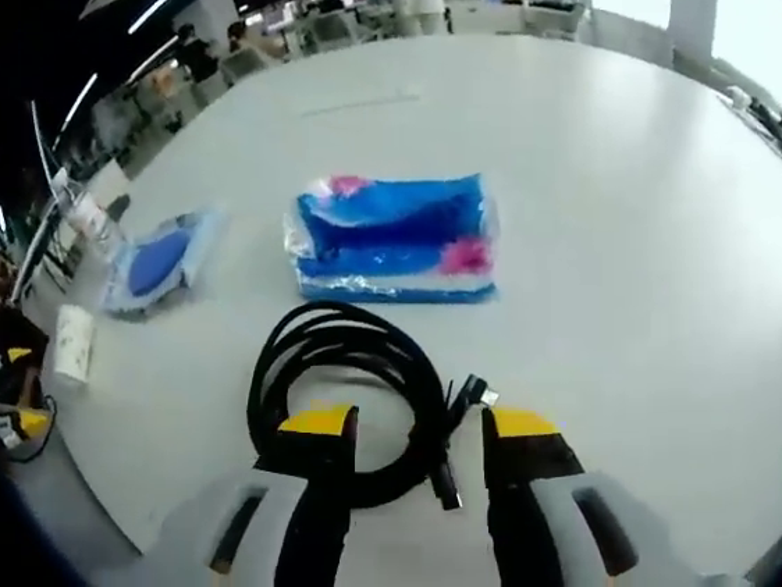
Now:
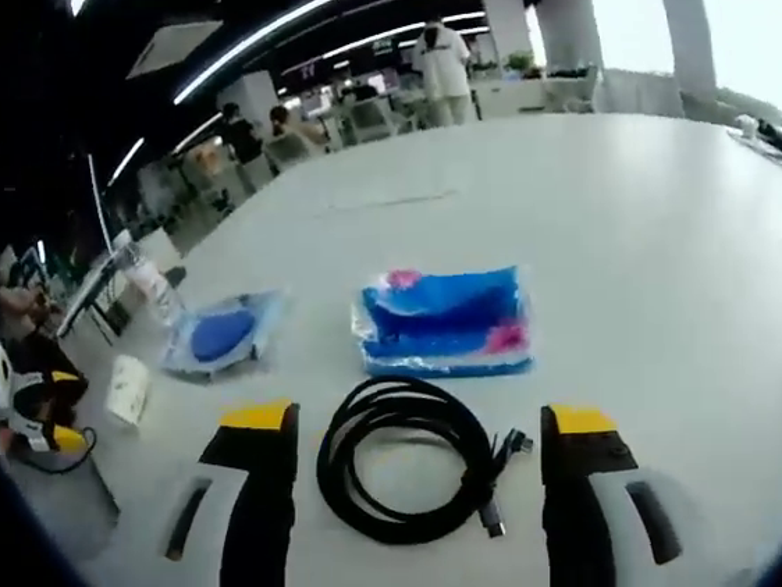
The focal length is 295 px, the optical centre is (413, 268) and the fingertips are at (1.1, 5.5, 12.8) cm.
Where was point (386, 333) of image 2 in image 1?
[324, 247]
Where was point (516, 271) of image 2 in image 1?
[481, 179]
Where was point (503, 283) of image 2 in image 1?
[464, 190]
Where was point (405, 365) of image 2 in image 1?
[344, 286]
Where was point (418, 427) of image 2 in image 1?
[358, 367]
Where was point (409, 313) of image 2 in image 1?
[351, 224]
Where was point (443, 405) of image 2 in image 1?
[388, 339]
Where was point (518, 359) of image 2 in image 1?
[478, 285]
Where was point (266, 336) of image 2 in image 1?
[198, 259]
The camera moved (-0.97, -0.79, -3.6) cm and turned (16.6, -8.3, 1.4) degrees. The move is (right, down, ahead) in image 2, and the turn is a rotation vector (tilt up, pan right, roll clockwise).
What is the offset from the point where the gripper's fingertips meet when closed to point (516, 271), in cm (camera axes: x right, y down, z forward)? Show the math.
Same point in image 1: (481, 179)
Lens distortion: small
With the camera's turn undone = (481, 179) rotated by (-16.6, 8.3, -1.4) degrees = (523, 263)
Shift in y = 263 − 271 = -8 px, too small to triangulate
Estimated depth ≈ 20.6 cm
Right of the camera ≈ 7.6 cm
Down from the camera ≈ 0.3 cm
Offset = (right, down, depth) − fingertips = (7.6, 0.3, 20.6) − (1.1, 5.5, 12.8) = (6.5, -5.2, 7.8) cm
Between the fingers? no
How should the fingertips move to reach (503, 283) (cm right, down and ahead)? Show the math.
Same point in image 1: (464, 190)
Lens distortion: small
With the camera's turn undone = (464, 190) rotated by (-16.6, 8.3, -1.4) degrees = (506, 274)
Shift in y = 274 − 283 = -9 px, too small to triangulate
Estimated depth ≈ 20.4 cm
Right of the camera ≈ 6.4 cm
Down from the camera ≈ 1.1 cm
Offset = (right, down, depth) − fingertips = (6.4, 1.1, 20.4) − (1.1, 5.5, 12.8) = (5.3, -4.4, 7.6) cm
Between the fingers? no
